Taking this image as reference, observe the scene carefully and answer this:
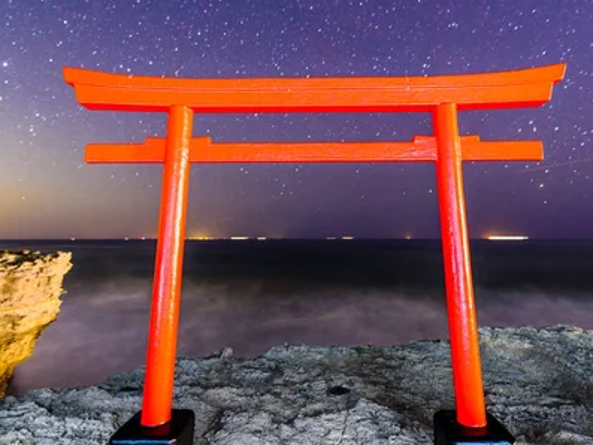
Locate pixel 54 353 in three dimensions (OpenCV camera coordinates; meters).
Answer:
(-7.33, 3.95, 12.08)

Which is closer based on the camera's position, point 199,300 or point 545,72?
point 545,72

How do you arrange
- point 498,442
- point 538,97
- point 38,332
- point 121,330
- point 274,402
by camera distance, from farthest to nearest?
point 121,330, point 38,332, point 274,402, point 538,97, point 498,442

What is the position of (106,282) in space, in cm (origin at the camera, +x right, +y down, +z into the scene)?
(-1215, 383, 2518)

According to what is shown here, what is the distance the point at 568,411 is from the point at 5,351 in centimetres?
766

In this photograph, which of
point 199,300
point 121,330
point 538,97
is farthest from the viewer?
point 199,300

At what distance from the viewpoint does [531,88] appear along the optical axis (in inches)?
103

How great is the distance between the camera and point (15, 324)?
6249 millimetres

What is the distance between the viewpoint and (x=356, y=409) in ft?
10.7

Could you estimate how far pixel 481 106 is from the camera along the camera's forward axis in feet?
8.86

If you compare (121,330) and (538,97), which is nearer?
(538,97)

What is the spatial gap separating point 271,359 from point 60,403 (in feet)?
7.09

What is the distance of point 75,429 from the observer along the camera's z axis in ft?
9.81

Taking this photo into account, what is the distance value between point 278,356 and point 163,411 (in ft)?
7.67

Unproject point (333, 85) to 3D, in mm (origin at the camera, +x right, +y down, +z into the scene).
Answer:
(287, -1029, 2737)

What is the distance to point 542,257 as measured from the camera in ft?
145

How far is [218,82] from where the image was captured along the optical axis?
9.10 ft

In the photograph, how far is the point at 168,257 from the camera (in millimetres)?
2652

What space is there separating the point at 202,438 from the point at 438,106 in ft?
10.1

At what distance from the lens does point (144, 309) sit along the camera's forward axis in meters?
17.6

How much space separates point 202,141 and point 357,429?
100 inches

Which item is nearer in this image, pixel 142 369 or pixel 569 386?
pixel 569 386

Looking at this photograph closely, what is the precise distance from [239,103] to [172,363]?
1917 millimetres
